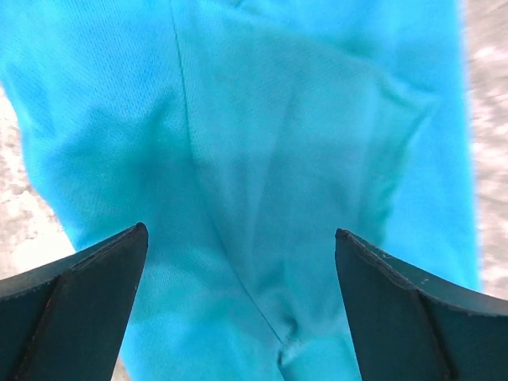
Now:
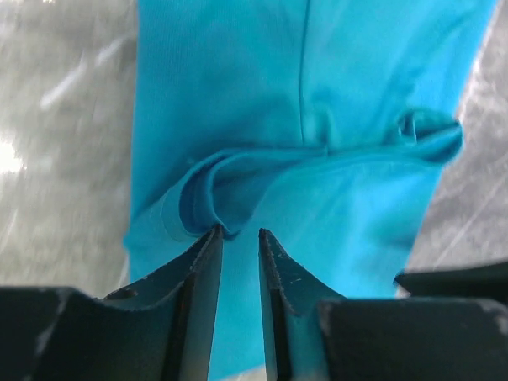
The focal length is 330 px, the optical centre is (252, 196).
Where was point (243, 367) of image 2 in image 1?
out of view
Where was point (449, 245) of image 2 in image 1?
out of view
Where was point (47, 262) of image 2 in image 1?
out of view
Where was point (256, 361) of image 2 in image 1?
out of view
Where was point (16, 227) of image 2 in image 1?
out of view
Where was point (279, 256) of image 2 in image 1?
on the gripper
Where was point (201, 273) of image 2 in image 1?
on the gripper
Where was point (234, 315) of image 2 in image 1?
out of view
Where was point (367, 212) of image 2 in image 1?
out of view
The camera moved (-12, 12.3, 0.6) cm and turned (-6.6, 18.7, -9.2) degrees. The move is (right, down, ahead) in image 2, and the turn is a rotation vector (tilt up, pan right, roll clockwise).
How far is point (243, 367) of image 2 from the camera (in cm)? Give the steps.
Same point in image 1: out of view, so can't triangulate
Depth ≈ 24.7 cm
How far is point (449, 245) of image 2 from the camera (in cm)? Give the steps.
Same point in image 1: out of view, so can't triangulate
Depth ≈ 34.5 cm
